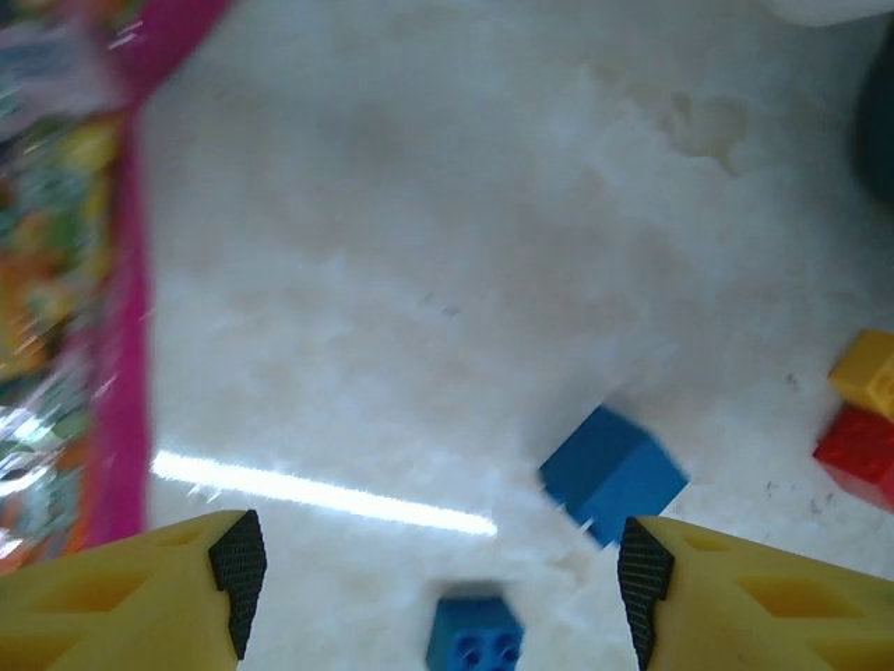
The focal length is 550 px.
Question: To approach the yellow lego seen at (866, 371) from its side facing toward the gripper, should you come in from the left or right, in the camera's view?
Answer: Left.

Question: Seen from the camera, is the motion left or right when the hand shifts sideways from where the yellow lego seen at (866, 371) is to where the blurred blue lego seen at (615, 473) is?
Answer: Left.

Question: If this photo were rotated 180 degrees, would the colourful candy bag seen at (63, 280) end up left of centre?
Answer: No.

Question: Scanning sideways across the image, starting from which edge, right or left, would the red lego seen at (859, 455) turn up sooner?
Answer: Right.

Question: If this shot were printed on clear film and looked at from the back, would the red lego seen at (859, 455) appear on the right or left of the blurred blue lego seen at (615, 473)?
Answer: Left.

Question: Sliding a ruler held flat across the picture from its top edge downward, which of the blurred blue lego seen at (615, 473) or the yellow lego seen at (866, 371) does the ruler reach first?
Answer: The yellow lego.

